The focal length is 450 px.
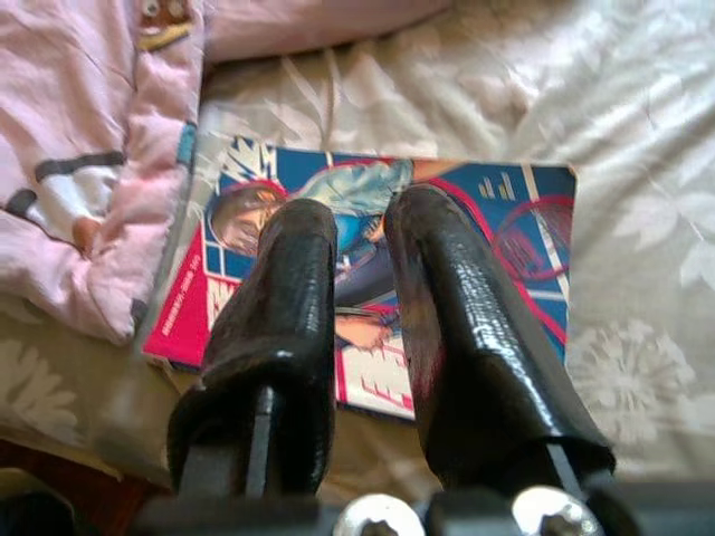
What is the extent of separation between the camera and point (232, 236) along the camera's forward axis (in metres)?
0.262

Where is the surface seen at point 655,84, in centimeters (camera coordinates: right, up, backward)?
(20.5, 12.3, -29.8)

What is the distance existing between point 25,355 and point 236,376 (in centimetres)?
27.0

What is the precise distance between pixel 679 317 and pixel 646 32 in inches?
8.96

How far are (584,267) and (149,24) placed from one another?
0.327m

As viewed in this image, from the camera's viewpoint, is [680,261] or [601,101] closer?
[680,261]

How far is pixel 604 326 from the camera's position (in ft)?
0.739

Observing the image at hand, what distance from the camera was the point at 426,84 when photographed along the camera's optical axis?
0.319 m

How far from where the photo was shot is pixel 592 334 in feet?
0.735

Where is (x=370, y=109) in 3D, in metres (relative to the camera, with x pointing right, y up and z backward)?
(0.012, 0.110, -0.313)

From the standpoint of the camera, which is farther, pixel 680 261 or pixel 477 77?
pixel 477 77

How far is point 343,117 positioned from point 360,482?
0.231m

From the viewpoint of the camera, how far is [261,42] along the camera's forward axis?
32.7 centimetres

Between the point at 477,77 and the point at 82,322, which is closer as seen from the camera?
the point at 82,322

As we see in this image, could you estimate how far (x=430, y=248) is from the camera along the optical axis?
0.074 m

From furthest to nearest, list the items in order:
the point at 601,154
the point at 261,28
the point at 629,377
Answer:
the point at 261,28
the point at 601,154
the point at 629,377

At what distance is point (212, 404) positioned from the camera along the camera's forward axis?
0.232 ft

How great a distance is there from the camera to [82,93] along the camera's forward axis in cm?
28.9

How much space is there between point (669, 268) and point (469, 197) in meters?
0.112

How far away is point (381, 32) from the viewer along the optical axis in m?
0.344

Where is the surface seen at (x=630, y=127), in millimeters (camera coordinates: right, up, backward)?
(178, 88, -281)

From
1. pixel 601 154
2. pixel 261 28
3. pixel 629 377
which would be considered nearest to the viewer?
pixel 629 377

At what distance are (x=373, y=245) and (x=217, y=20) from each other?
21.2 cm
